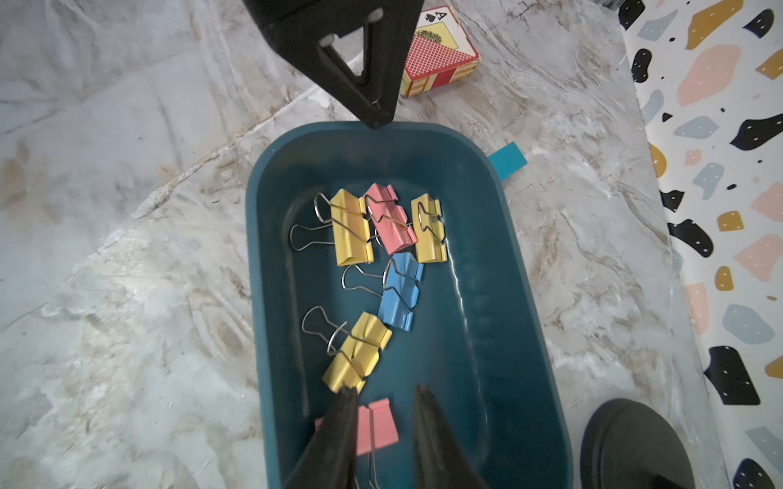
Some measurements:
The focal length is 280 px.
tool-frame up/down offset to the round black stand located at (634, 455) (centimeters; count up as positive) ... -16.4
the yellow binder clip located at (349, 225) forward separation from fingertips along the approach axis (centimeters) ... 12.1
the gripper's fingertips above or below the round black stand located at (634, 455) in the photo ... above
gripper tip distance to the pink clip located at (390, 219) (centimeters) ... 13.3
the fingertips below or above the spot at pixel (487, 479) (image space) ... above
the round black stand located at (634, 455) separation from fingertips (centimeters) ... 27.3
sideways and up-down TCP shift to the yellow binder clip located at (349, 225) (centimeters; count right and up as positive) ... -2.8, +0.9
